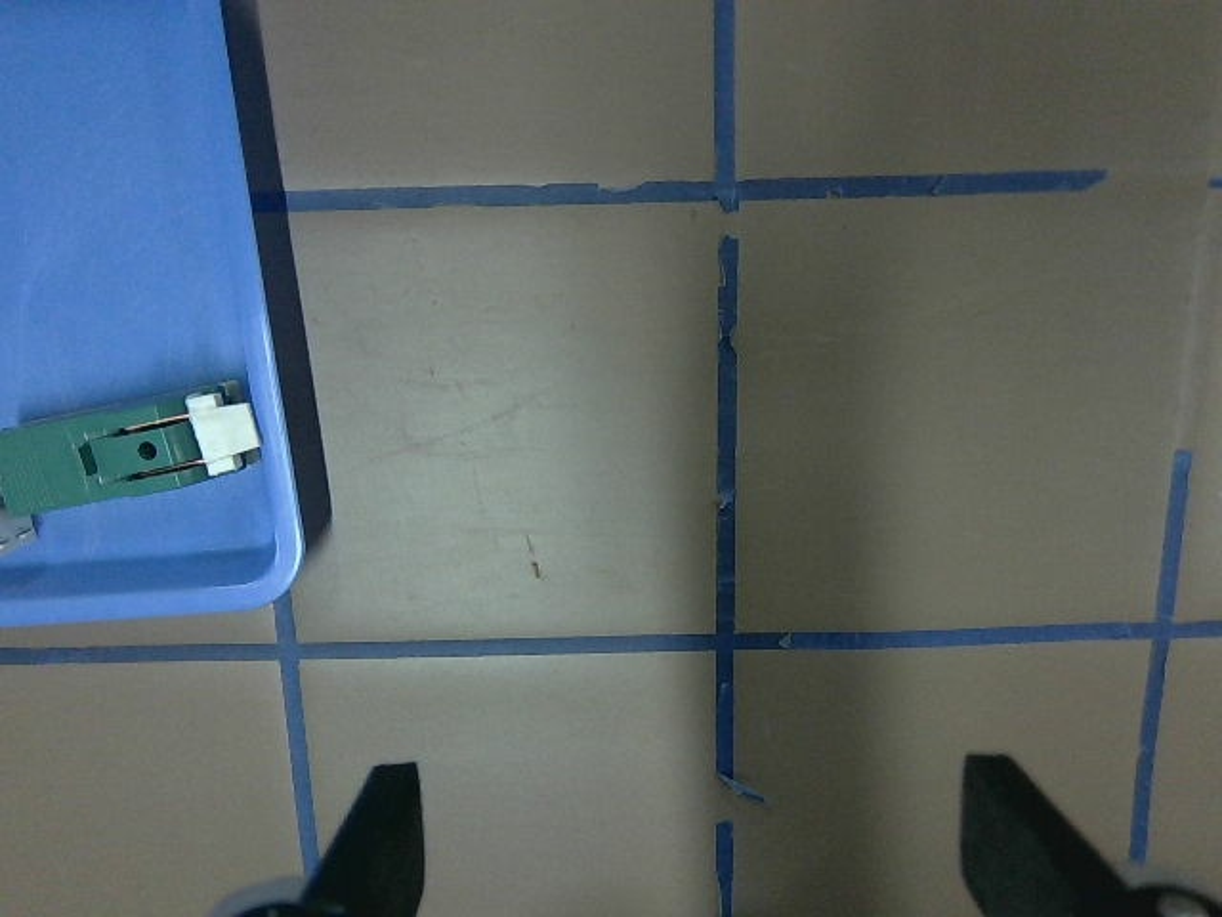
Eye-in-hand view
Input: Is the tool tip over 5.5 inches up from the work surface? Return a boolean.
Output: True.
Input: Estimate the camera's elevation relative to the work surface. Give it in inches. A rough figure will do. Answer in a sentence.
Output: It's 18 inches up.
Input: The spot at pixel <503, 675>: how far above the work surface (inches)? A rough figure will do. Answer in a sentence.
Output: It's 0 inches up.
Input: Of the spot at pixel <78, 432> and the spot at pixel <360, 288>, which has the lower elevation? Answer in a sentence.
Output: The spot at pixel <360, 288> is lower.
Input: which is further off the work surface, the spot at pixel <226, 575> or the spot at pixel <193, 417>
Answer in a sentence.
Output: It's the spot at pixel <193, 417>.
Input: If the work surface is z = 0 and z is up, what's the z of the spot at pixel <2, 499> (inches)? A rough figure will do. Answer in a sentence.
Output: It's 1 inch up.
